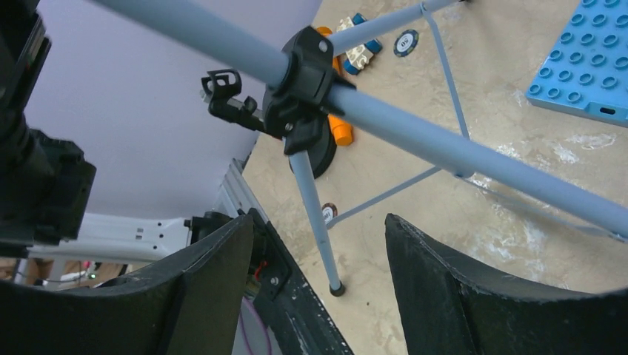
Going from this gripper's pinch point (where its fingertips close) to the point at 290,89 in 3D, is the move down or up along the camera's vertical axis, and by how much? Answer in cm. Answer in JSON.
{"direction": "up", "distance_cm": 7.2}

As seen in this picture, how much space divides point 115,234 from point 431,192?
0.425m

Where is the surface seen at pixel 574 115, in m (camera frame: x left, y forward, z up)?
(-0.219, 0.274, 0.057)

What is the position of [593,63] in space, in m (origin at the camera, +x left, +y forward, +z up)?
(-0.218, 0.253, 0.094)

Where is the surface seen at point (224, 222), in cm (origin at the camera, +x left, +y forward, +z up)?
(15.4, 52.1, -6.5)

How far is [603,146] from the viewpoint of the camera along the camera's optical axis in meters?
0.254

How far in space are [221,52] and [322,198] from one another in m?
0.379

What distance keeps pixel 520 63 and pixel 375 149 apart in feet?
0.629

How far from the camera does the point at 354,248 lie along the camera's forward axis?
0.435m

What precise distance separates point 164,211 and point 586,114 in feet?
2.649

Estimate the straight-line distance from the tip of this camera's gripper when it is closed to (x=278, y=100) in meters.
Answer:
0.074

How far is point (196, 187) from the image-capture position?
0.792 metres

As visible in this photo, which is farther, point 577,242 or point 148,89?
point 148,89

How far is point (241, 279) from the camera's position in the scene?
0.128 meters

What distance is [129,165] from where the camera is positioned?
69.8cm

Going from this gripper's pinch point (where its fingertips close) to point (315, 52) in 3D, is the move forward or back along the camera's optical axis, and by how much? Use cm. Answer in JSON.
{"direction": "forward", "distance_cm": 2.1}

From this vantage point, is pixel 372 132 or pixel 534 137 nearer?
pixel 372 132

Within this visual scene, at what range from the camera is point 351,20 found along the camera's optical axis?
516 millimetres

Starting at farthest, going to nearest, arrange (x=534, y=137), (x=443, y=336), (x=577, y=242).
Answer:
(x=534, y=137) > (x=577, y=242) > (x=443, y=336)

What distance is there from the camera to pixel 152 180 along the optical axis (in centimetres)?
73.6

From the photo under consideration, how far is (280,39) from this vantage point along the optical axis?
0.717 m

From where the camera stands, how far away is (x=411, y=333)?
107 millimetres

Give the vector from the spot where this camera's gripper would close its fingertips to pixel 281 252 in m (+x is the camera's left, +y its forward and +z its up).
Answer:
(0.065, 0.405, -0.095)

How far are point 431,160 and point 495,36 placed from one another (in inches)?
10.84

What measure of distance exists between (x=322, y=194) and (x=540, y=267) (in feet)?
1.017

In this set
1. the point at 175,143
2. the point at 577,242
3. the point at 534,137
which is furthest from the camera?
the point at 175,143

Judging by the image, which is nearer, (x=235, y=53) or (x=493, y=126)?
(x=235, y=53)
